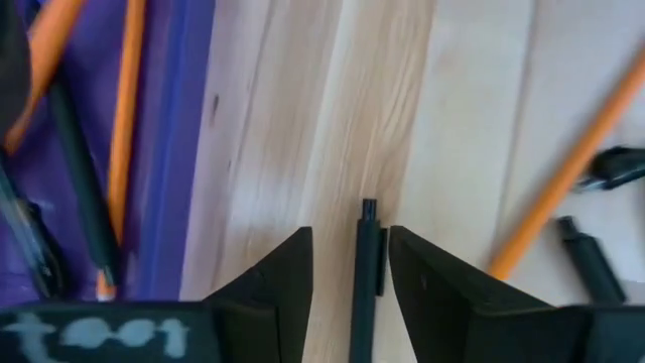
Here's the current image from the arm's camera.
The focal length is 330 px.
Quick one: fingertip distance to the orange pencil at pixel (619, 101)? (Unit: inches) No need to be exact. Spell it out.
five inches
